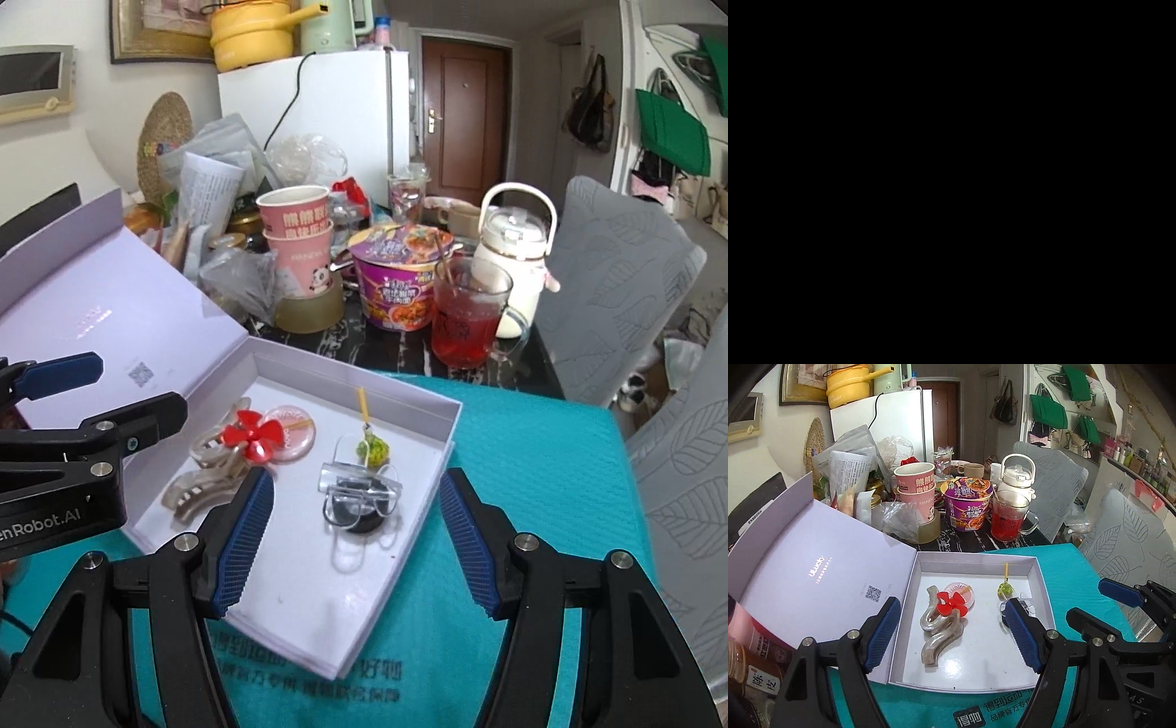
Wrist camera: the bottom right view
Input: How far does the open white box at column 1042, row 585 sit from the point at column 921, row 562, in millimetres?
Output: about 218 millimetres
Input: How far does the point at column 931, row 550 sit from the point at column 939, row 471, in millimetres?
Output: about 414 millimetres
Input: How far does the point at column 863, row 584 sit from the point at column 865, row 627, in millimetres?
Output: about 145 millimetres
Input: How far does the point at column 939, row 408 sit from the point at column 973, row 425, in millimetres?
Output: about 892 millimetres
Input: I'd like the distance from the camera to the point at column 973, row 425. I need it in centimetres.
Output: about 253.0 centimetres
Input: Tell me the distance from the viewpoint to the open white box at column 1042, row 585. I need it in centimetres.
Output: about 25.7 centimetres
